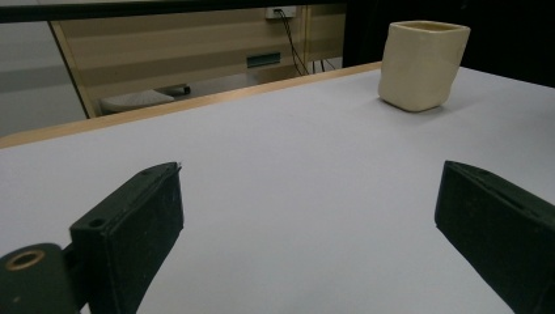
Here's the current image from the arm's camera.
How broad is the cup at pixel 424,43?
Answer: Something like 9.7 cm.
